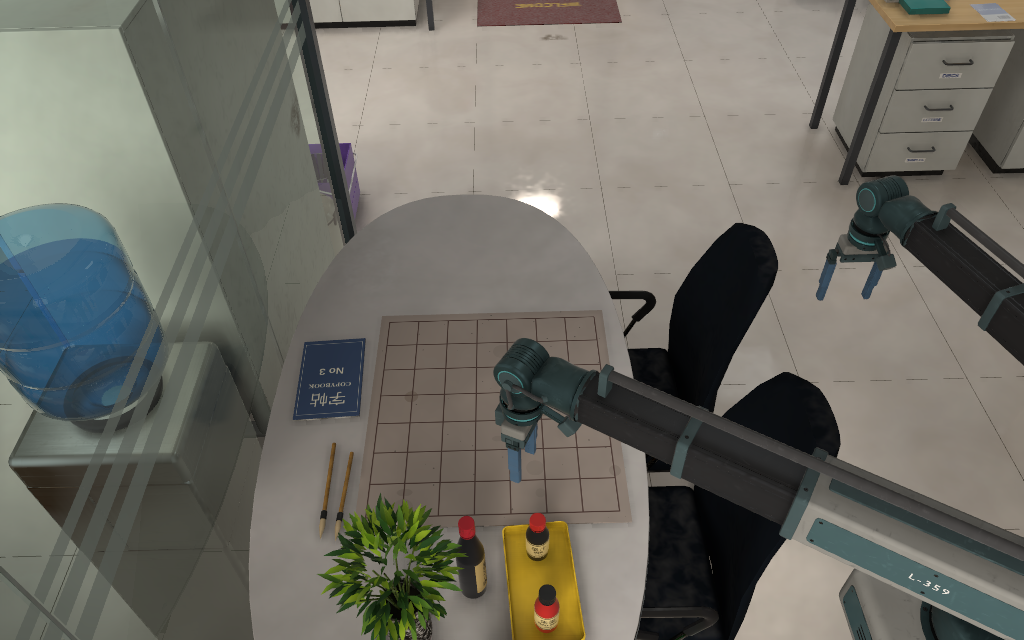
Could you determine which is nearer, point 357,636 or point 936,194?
point 357,636

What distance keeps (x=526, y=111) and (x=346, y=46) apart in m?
1.318

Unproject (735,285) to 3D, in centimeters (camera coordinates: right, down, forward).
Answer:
(52.7, -8.1, 183.4)

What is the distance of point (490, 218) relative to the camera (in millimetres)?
2254

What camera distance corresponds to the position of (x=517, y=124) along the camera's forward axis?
4.039m

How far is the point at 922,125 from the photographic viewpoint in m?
3.413

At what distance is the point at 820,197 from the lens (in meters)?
3.564

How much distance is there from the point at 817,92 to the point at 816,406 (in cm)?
325.6

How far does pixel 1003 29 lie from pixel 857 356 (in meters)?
1.540

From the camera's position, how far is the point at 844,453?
8.510 ft

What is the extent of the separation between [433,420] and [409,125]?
2641mm

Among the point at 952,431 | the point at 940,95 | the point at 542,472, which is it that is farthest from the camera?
the point at 940,95

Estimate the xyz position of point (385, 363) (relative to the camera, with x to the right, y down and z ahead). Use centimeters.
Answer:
(-30.4, 10.4, 186.7)

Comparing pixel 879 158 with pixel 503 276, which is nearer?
pixel 503 276

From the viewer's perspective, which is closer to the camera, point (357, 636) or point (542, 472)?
point (357, 636)

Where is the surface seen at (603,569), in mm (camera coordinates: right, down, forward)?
(176, 480, 1496)

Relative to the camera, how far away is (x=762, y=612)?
2.224 metres

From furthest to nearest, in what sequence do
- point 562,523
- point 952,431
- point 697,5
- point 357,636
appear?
point 697,5, point 952,431, point 562,523, point 357,636

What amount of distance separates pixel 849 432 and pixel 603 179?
1641mm

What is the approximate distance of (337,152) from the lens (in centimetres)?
260.2

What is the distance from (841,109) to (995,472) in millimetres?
1999

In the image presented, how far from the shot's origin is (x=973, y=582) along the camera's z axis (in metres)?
0.844

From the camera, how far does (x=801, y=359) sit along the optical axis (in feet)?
9.465
